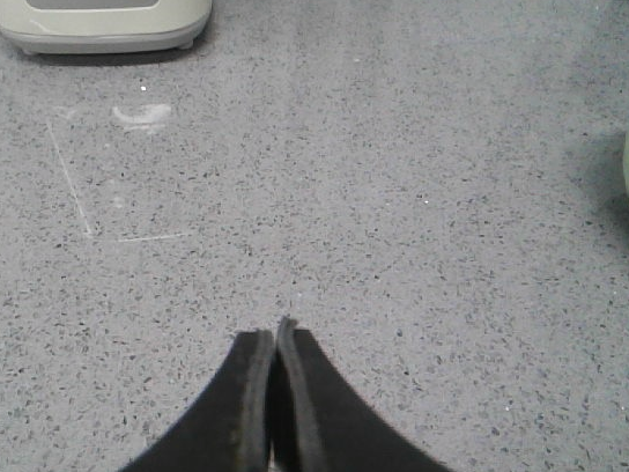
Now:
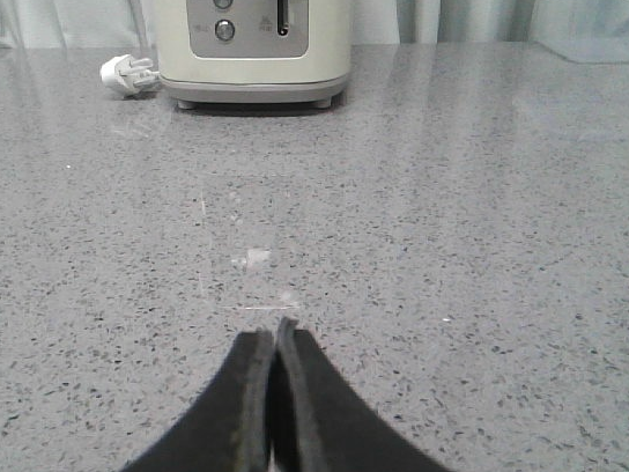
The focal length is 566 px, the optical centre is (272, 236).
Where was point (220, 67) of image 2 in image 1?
[63, 19]
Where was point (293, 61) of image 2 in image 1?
[145, 11]
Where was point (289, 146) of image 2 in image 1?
[151, 114]
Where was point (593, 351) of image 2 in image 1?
[406, 372]
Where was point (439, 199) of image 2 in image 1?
[297, 189]
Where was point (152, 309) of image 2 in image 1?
[22, 370]
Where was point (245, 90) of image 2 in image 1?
[96, 43]
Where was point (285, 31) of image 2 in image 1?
out of view
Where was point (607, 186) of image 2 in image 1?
[446, 160]
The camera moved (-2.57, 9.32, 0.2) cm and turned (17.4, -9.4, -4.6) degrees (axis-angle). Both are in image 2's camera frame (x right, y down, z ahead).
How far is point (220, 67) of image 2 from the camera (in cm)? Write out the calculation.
Match in image 1: (63, 19)
Lens distortion: small
With the camera's turn undone = (63, 19) rotated by (-17.4, 9.4, 4.6) degrees = (183, 195)
Parallax in y = 195 - 67 = 128 px
Pixels from centre = 195 - 236 = -41 px
Depth = (focal length · move down - pixels from centre · move ahead) / parallax = (566 · 9.32 - (-41) · 0.2) / 128 = (5275.12 - (-8.2)) / 128 = 5283.32 / 128 = 41.3 cm
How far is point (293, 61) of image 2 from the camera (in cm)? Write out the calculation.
Match in image 1: (145, 11)
Lens distortion: small
With the camera's turn undone = (145, 11) rotated by (-17.4, 9.4, 4.6) degrees = (256, 191)
Parallax in y = 191 - 61 = 130 px
Pixels from centre = 191 - 236 = -45 px
Depth = (focal length · move down - pixels from centre · move ahead) / parallax = (566 · 9.32 - (-45) · 0.2) / 130 = (5275.12 - (-9)) / 130 = 5284.12 / 130 = 40.6 cm
